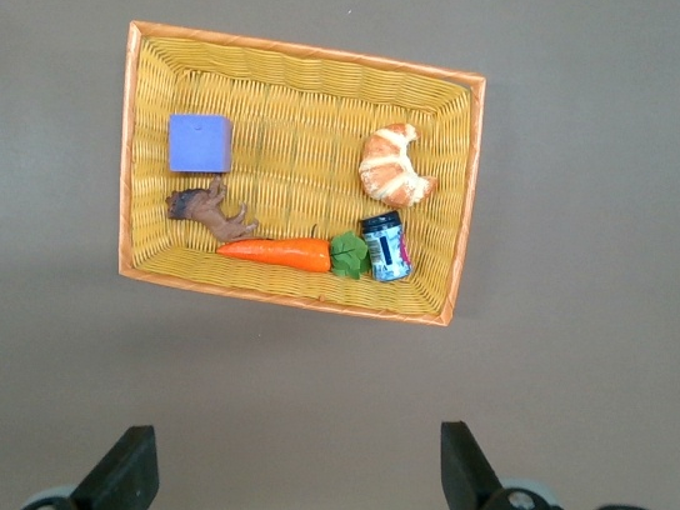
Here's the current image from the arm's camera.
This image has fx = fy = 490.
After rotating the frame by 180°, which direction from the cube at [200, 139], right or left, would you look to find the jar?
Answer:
left
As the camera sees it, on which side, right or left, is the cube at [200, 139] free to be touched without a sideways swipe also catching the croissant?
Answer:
left
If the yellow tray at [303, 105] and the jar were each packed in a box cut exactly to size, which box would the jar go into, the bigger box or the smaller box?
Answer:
the smaller box
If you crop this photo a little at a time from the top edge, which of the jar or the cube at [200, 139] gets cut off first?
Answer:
the cube
